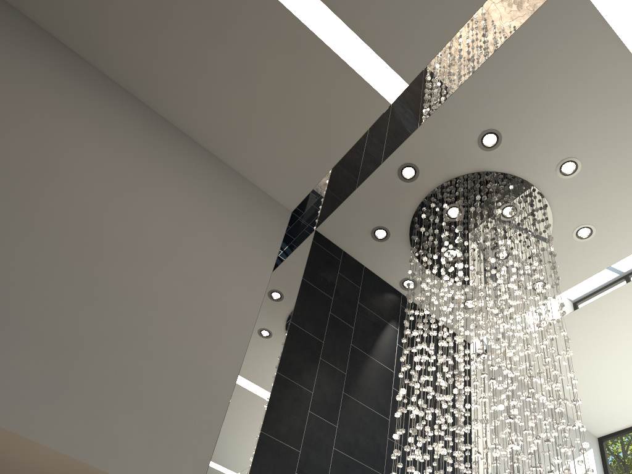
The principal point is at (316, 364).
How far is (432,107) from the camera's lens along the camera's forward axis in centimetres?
425

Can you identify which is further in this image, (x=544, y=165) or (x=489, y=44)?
(x=544, y=165)

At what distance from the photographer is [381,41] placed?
12.9ft

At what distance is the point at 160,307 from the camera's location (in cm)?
383

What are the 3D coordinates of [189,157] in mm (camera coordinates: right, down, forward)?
(-1118, -1826, 4691)

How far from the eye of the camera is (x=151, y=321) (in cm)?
373

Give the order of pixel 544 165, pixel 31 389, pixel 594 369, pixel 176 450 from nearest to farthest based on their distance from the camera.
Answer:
1. pixel 31 389
2. pixel 176 450
3. pixel 544 165
4. pixel 594 369

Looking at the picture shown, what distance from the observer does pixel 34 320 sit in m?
3.23

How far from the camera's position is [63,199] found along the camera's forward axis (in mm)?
3722

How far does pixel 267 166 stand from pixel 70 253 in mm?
2108

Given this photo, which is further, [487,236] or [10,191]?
[487,236]

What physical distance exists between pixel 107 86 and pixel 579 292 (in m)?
4.81

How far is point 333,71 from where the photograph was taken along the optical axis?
4.17 m

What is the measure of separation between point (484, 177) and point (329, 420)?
2505 mm

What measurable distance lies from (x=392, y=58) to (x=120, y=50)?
2205 millimetres

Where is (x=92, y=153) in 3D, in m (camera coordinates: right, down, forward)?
(-1.70, -1.61, 4.05)

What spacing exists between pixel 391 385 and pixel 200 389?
2018mm

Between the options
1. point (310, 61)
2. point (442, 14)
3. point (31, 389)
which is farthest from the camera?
point (310, 61)

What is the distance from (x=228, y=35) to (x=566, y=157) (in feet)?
9.42

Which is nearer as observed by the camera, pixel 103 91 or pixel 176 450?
pixel 176 450

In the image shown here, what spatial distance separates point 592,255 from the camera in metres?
5.08

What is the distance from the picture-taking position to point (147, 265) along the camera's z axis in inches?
154

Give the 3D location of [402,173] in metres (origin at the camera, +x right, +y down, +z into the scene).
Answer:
(0.78, -1.71, 4.76)
